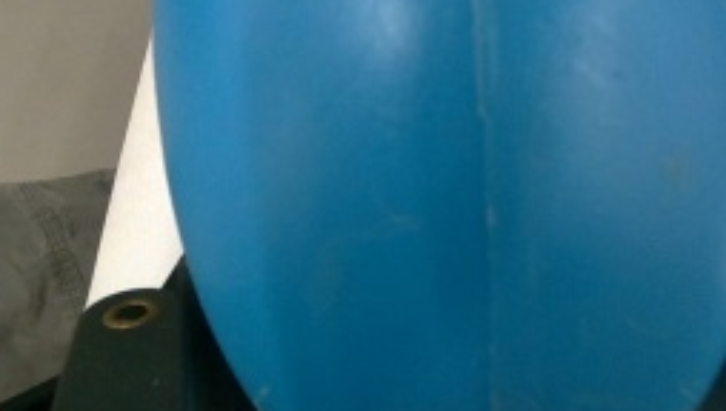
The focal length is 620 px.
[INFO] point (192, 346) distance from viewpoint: 0.07 metres
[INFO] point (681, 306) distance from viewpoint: 0.06 metres
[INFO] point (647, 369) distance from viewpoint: 0.06 metres
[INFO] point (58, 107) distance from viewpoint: 1.11 metres
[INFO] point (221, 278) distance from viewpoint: 0.06 metres
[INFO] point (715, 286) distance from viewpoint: 0.06 metres
